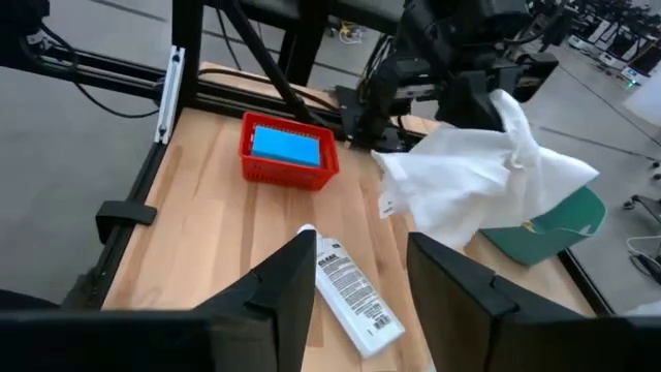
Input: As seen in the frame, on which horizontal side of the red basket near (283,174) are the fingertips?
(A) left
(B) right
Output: B
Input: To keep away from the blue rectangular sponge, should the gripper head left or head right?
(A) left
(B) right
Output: B
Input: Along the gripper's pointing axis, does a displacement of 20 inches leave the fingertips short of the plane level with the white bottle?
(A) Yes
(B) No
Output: B
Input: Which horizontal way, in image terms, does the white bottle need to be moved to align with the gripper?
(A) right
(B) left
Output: B
